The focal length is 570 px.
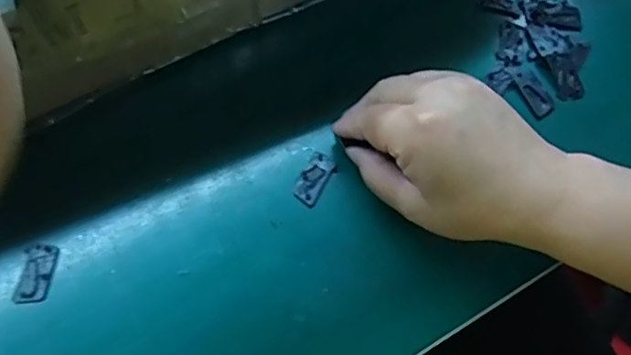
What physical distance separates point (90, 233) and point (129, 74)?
0.11 meters

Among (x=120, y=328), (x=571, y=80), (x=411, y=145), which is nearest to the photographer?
(x=411, y=145)

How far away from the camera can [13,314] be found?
32.4 cm

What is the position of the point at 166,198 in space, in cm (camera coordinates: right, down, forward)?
(-9.3, 1.3, 35.6)

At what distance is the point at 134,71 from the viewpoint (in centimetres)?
37.7

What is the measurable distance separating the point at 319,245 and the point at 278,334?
58 millimetres

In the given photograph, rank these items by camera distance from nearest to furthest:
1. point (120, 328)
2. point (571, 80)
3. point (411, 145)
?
point (411, 145), point (120, 328), point (571, 80)

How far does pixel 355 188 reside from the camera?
1.180 ft

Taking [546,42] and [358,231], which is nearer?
[358,231]

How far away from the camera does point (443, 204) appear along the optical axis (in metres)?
0.30

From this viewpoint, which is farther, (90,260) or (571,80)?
(571,80)

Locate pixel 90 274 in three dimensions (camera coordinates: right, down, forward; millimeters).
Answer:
(-132, 57, 336)

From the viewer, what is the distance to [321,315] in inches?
13.16

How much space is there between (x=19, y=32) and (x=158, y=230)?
5.19 inches

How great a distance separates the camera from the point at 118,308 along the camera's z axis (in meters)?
0.33

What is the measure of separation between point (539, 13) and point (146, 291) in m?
0.33

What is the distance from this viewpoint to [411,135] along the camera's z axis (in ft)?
0.94

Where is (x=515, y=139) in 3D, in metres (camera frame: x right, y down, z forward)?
(0.103, -0.019, 0.294)

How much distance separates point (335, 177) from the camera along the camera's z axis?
1.191 feet

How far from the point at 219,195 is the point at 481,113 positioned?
16.6 centimetres

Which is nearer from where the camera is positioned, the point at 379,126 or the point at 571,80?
the point at 379,126

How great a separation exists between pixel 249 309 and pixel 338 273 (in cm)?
5.7

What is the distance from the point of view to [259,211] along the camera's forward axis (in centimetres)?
35.5
